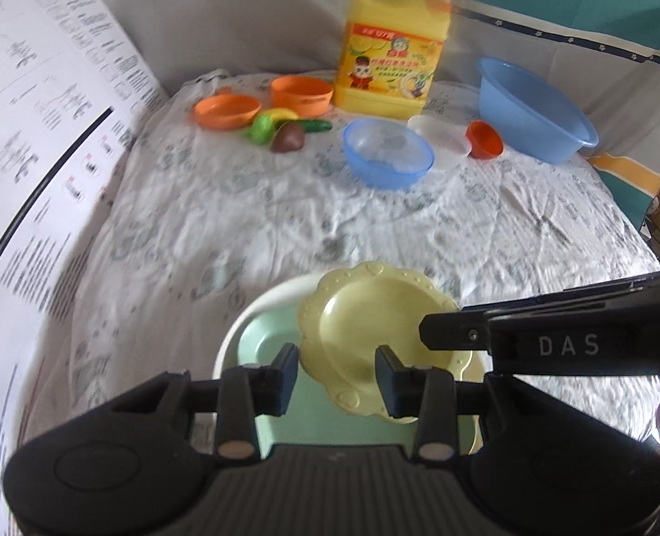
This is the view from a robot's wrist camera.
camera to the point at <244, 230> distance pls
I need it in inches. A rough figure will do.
Roughly 12 inches from the viewpoint.
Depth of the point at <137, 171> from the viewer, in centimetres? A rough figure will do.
The depth is 35 centimetres.
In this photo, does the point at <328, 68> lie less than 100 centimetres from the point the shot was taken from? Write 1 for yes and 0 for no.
1
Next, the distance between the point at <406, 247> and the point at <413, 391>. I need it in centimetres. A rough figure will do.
Somewhere around 23 centimetres.
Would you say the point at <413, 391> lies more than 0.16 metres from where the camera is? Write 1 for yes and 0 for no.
0
